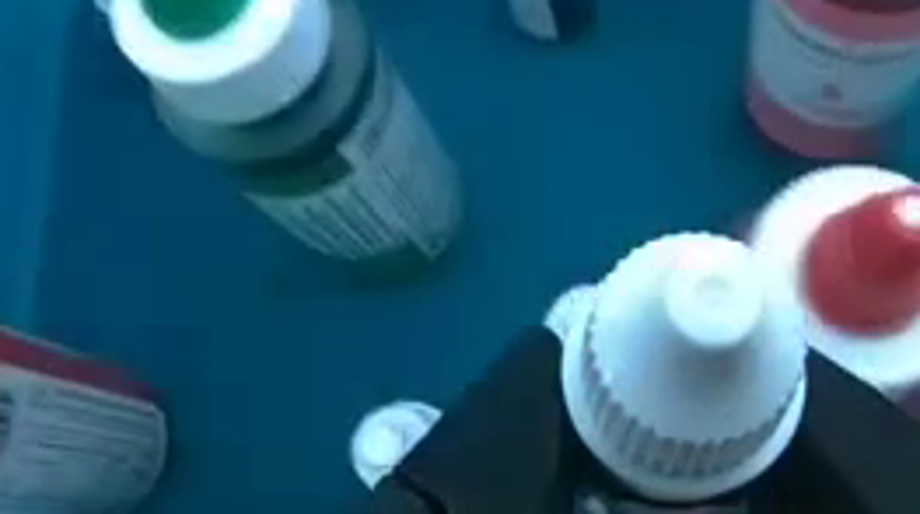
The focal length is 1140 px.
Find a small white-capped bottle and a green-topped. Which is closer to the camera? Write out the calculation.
Small white-capped bottle: pixel (687, 358), depth ≈ 7.6 cm
Green-topped: pixel (236, 43), depth ≈ 15.3 cm
Compare the depths: 7.6 < 15.3
Answer: small white-capped bottle
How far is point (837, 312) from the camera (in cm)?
13.1
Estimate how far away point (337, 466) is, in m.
0.230
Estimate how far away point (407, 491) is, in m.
0.073
